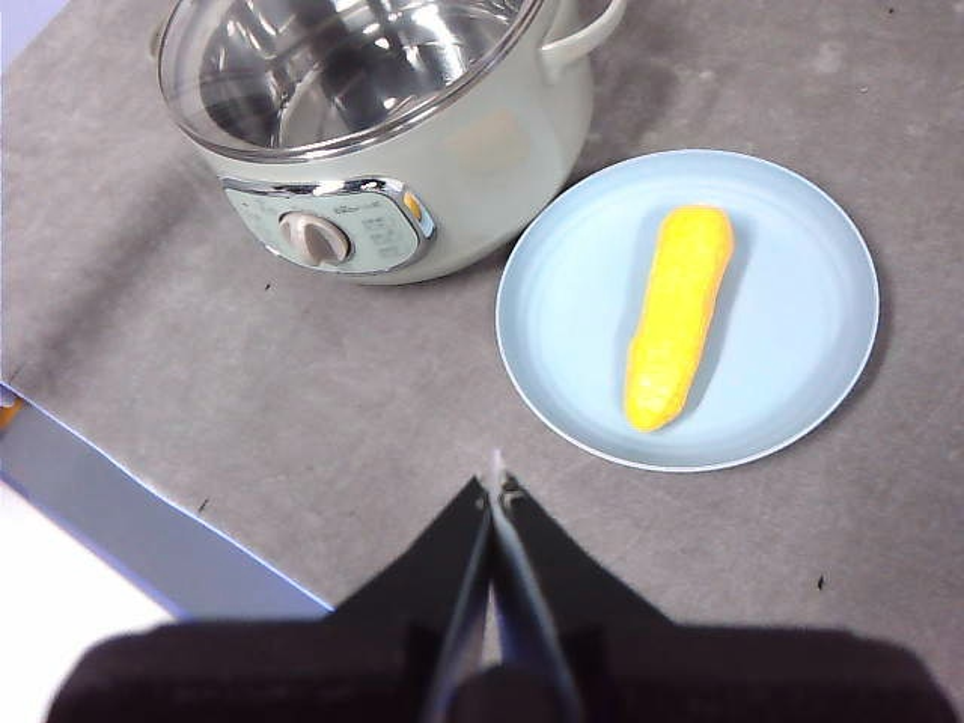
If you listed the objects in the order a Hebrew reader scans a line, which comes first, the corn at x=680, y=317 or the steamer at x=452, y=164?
the corn

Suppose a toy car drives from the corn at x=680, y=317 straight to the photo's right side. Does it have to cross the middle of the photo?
no

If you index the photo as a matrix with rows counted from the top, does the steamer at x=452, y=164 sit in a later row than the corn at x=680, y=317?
no

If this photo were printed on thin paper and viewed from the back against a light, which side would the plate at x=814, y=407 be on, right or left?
left

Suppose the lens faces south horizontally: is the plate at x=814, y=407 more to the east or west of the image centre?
west

